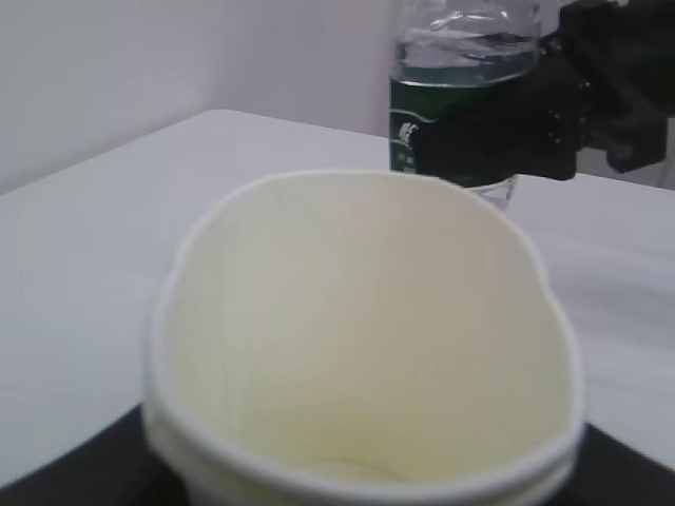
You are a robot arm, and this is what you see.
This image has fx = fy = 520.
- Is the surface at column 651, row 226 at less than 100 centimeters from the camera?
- yes
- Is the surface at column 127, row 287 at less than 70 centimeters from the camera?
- yes
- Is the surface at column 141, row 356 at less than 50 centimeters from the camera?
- yes
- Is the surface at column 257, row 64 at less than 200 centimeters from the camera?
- yes
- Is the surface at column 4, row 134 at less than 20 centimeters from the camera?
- no
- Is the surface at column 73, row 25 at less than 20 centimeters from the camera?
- no
